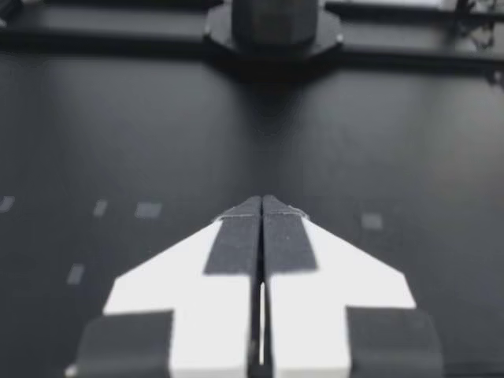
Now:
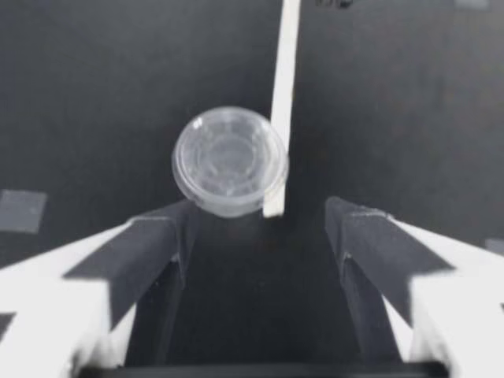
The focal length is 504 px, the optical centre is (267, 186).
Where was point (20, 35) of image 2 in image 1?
[100, 272]
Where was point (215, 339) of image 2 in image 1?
out of view
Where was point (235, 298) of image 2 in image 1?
out of view
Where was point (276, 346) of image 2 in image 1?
out of view
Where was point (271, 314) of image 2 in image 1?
out of view
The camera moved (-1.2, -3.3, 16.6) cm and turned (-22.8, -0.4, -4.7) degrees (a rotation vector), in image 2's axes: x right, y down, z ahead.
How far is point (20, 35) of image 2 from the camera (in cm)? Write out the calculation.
In image 1: (100, 272)
Lens distortion: small
Without the rotation = (100, 272) rotated by (22.8, 0.4, 4.7) degrees = (103, 55)
Parallax in x = 103 - 20 = 83 px
Pixels from centre = 103 - 267 = -164 px
Depth = (focal length * move right - pixels from centre * move ahead) / parallax = (504 * (-1.2) - (-164) * 16.6) / 83 = (-604.8 - (-2722.4)) / 83 = 2117.6 / 83 = 25.5 cm
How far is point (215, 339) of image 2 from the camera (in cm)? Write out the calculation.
In image 1: out of view, so can't triangulate
Estimated depth: about 19.7 cm
